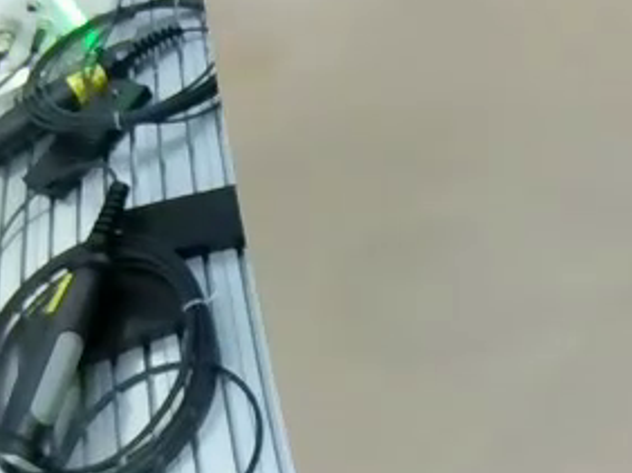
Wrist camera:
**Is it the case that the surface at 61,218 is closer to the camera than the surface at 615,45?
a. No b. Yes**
a

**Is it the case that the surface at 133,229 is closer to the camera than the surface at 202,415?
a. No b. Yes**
a

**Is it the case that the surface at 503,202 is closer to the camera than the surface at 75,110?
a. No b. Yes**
b

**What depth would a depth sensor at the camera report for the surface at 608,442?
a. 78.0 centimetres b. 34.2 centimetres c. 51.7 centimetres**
b

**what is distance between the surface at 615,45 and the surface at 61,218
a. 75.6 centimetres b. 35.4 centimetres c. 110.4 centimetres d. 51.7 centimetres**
d

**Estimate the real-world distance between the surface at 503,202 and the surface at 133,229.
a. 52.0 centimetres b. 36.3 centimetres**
b

